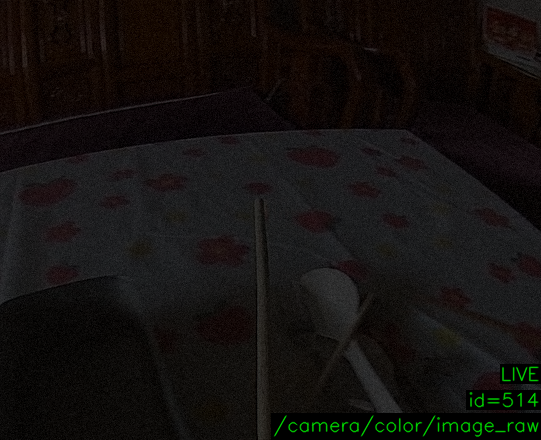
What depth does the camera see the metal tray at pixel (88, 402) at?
Along the camera's viewing axis, the metal tray at pixel (88, 402) is 0.299 m out.

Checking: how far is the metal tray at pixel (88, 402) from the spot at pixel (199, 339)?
The vector from the metal tray at pixel (88, 402) to the spot at pixel (199, 339) has a length of 0.104 m.

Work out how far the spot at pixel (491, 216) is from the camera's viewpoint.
From the lens, the spot at pixel (491, 216) is about 0.605 m away.

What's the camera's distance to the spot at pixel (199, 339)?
By my estimate, the spot at pixel (199, 339) is 0.363 m from the camera.

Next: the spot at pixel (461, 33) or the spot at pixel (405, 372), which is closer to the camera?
Measured from the camera, the closer of the spot at pixel (461, 33) and the spot at pixel (405, 372) is the spot at pixel (405, 372).

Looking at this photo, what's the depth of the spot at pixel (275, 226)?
The camera depth at the spot at pixel (275, 226) is 0.518 m.

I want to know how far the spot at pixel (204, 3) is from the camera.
The spot at pixel (204, 3) is at a depth of 1.241 m.

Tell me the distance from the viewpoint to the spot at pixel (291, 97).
The estimated depth of the spot at pixel (291, 97) from the camera is 1.181 m.

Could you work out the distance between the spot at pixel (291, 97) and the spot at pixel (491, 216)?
A string stretched from the spot at pixel (291, 97) to the spot at pixel (491, 216) would measure 0.699 m.

